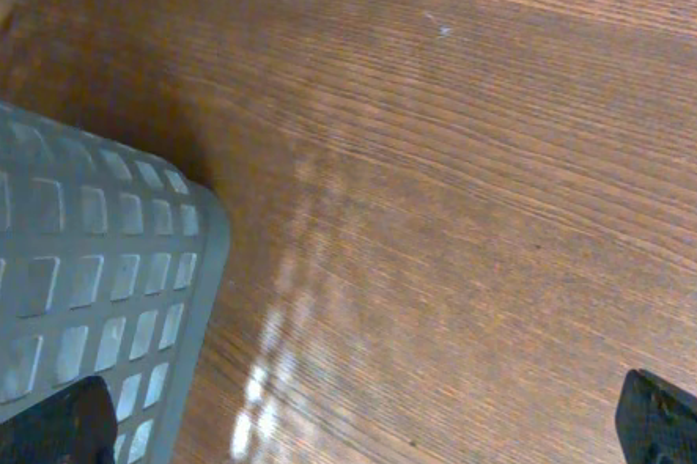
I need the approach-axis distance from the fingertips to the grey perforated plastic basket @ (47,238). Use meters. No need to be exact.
Around 0.11 meters to go.
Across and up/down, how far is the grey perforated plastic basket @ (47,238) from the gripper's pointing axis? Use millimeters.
It's 128 millimeters to the left and 23 millimeters down.
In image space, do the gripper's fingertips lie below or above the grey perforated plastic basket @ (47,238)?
In the camera image, the gripper's fingertips are below the grey perforated plastic basket @ (47,238).
